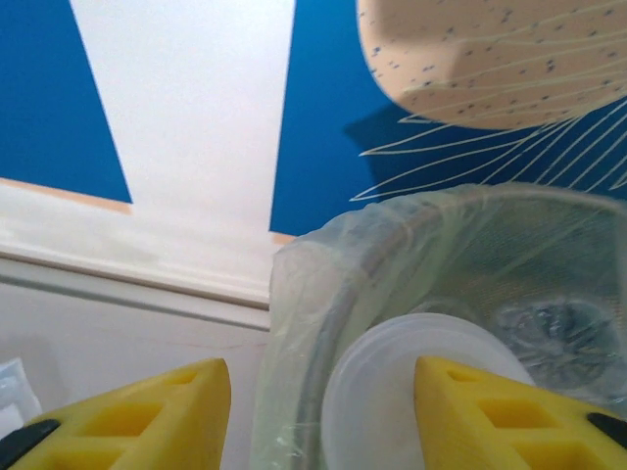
From the viewpoint of this photo, the point at column 110, row 276 is 44 centimetres away.
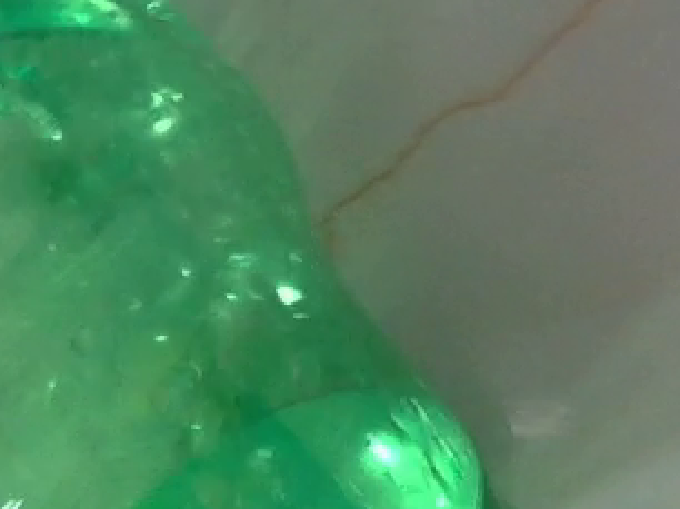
From the viewpoint of this photo, the point at column 321, row 241 is 12 centimetres away.
